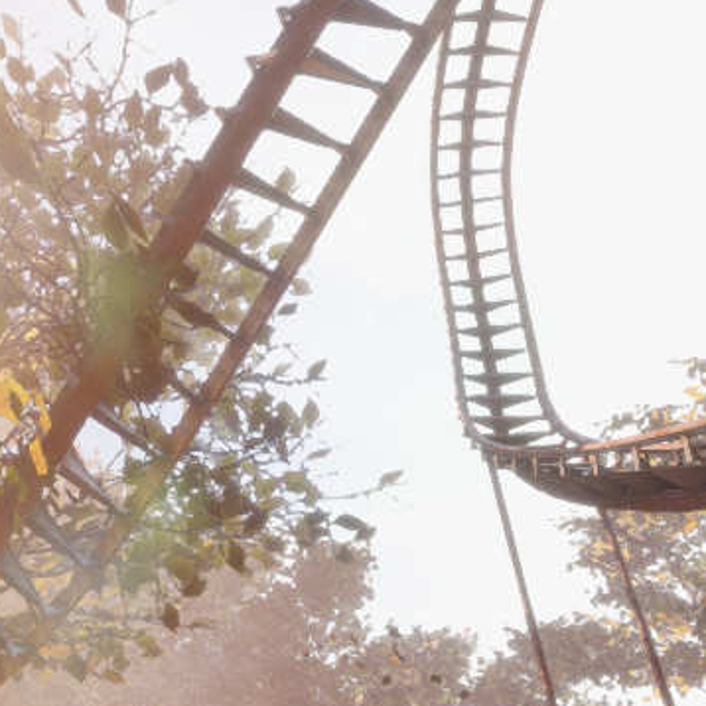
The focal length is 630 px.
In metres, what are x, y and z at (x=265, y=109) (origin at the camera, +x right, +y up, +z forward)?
(-1.16, 3.01, 7.97)

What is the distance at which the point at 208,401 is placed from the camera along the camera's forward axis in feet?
26.5

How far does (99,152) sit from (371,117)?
723 cm

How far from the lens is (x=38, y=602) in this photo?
798 centimetres

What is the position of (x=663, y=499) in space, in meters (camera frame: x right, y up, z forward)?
(4.82, -2.39, 10.87)

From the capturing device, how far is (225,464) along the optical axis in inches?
447

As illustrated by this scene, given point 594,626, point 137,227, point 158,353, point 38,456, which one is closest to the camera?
point 137,227

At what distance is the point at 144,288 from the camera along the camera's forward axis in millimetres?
6928

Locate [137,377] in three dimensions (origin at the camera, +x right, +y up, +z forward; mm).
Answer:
(-2959, -343, 8174)

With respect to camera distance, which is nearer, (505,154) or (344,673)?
(505,154)

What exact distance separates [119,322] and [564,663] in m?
65.2

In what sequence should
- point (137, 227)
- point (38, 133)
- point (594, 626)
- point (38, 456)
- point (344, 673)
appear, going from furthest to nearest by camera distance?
1. point (594, 626)
2. point (344, 673)
3. point (38, 133)
4. point (38, 456)
5. point (137, 227)

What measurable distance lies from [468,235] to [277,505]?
38.3 ft

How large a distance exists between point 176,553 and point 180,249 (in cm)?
709

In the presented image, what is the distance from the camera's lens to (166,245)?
770cm

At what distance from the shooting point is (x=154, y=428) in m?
11.1

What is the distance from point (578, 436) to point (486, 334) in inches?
217

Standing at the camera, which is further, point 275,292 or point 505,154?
point 505,154

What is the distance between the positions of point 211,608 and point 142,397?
75.5m

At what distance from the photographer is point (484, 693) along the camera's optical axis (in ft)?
203

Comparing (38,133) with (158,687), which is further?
(158,687)

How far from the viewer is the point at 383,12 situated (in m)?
8.48

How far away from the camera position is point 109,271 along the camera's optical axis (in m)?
7.16
